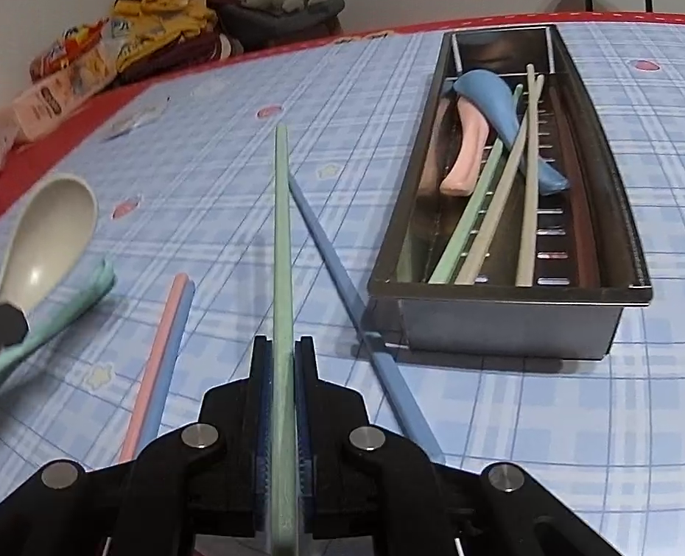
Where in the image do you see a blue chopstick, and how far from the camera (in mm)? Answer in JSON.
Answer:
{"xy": [336, 266], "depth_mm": 218}

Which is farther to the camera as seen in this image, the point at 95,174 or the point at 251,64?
the point at 251,64

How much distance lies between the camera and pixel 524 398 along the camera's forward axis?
0.15 meters

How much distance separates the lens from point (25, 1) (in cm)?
65.6

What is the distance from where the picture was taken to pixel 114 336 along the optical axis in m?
0.23

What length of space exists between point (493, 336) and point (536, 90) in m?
0.20

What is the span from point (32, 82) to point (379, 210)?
86.9 cm

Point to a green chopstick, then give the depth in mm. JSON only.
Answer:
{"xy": [283, 258], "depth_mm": 153}

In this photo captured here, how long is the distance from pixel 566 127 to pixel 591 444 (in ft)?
0.69

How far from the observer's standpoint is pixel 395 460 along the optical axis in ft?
0.26

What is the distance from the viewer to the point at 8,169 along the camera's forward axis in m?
0.58

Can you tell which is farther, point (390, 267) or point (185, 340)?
point (185, 340)

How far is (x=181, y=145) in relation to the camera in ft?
1.33

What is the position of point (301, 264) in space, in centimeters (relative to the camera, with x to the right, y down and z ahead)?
(-2.1, -0.7, 23.6)

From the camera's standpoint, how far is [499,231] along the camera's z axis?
0.704ft

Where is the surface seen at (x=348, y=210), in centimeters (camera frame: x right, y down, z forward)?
(0.4, -3.8, 25.9)

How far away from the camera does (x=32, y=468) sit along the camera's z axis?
0.561 feet

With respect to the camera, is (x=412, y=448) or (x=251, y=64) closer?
(x=412, y=448)

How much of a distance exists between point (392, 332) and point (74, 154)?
0.51 metres
